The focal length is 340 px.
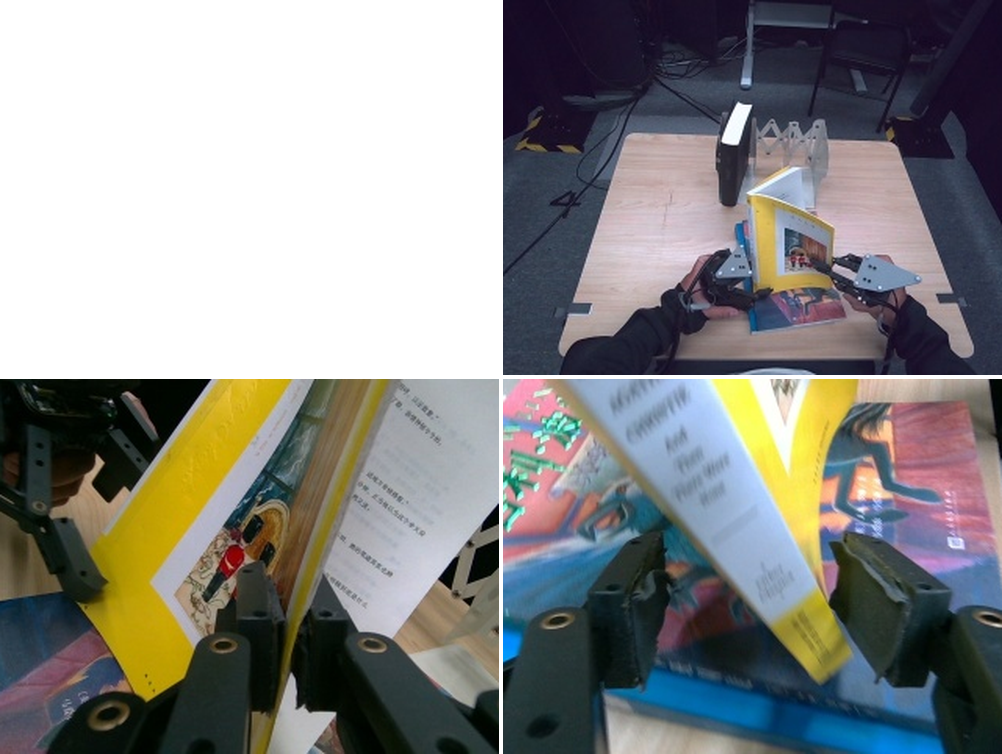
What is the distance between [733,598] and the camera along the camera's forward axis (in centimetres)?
12.1

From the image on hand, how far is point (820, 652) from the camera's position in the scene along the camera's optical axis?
0.09 meters

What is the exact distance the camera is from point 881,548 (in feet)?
0.28

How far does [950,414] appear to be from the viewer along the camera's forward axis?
0.18 m

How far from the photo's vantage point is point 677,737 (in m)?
0.14

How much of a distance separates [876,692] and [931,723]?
0.057 feet

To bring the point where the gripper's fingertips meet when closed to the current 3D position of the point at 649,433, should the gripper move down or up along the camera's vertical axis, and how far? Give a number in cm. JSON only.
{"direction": "up", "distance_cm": 1.9}

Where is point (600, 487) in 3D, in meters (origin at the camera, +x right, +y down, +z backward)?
(-0.069, -0.036, -0.149)

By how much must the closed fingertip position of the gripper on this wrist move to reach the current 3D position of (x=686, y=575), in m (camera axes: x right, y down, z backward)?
(-0.027, 0.001, -0.014)

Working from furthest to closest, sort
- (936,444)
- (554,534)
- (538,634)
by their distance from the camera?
(936,444), (554,534), (538,634)

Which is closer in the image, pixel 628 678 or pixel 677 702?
pixel 628 678

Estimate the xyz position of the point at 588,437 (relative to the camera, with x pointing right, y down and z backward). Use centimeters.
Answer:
(-8.3, -6.5, -16.3)

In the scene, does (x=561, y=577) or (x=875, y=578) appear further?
(x=561, y=577)

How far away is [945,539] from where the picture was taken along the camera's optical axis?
14.3 cm

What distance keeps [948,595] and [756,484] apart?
0.04 m

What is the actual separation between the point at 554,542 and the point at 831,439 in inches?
5.44

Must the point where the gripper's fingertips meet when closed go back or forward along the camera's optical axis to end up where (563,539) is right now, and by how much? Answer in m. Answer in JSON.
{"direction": "forward", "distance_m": 0.020}

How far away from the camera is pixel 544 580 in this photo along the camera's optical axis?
121mm

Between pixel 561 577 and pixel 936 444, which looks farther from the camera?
pixel 936 444

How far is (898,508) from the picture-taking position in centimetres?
15.3

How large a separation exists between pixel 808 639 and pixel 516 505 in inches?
5.34

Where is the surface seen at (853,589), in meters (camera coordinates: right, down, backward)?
(0.025, 0.006, -0.088)

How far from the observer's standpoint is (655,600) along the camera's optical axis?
0.08 metres

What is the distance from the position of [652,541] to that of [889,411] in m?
0.16

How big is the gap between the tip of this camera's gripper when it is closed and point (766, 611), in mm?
41

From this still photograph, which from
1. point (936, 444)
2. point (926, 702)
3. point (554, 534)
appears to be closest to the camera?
point (926, 702)
